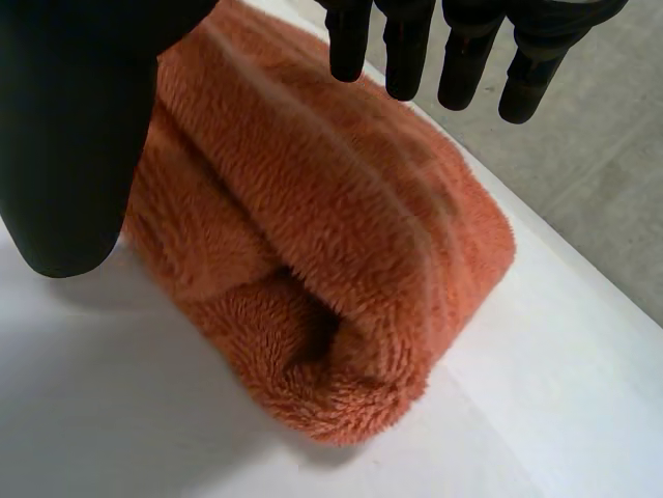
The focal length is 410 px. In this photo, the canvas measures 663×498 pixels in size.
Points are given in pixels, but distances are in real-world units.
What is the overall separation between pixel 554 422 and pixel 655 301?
0.50 m

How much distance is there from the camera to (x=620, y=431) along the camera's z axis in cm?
21.9

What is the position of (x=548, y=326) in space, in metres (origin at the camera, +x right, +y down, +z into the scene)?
(0.148, 0.054, 0.271)

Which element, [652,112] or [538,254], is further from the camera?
[652,112]

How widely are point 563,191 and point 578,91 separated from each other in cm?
14.8

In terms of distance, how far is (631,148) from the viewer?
56.5 cm

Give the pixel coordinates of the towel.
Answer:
(342, 270)

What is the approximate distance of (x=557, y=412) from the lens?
19.7 centimetres

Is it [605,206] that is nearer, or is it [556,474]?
[556,474]

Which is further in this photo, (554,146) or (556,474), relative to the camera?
(554,146)

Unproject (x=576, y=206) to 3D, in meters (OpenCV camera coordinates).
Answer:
(0.374, -0.058, 0.610)

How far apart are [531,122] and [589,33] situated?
0.14 metres

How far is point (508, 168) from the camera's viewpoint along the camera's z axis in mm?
673

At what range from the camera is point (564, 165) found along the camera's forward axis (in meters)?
0.62

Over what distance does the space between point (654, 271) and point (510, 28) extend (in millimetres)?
432

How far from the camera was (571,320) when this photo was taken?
0.31 metres

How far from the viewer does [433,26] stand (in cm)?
75.0

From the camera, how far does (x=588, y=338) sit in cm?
30.5
